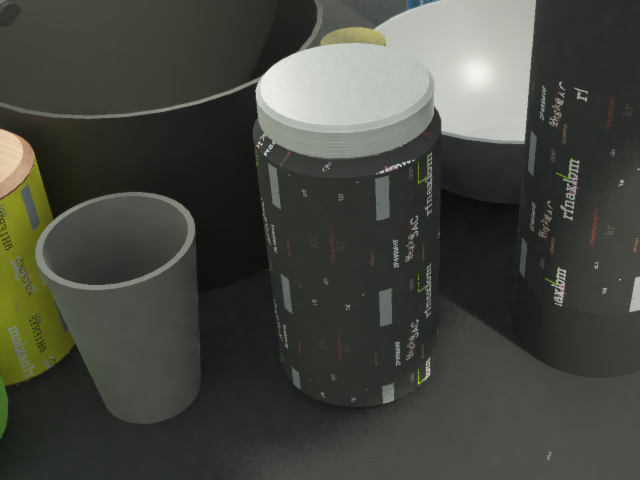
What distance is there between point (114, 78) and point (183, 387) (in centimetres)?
27.2

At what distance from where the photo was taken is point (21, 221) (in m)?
0.428

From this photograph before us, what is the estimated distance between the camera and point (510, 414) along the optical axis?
43.8cm

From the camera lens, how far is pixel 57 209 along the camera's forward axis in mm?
489

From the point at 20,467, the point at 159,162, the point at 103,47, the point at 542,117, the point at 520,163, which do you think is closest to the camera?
the point at 542,117

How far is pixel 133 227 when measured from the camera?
44.3cm

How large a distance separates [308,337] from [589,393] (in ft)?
0.443

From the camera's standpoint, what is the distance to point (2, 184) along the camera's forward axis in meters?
0.416

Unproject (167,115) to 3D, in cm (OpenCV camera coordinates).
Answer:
(-7.1, -5.8, 44.8)

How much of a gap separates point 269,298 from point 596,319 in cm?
17.2

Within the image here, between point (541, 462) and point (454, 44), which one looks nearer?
point (541, 462)

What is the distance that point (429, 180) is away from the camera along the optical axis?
38.3cm

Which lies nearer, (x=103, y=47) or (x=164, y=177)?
(x=164, y=177)

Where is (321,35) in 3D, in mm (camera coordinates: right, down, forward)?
(1, -109, 512)

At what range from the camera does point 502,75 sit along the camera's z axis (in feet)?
2.096

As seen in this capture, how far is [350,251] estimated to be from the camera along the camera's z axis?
0.383 meters

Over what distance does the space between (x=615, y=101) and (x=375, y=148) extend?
0.093 meters
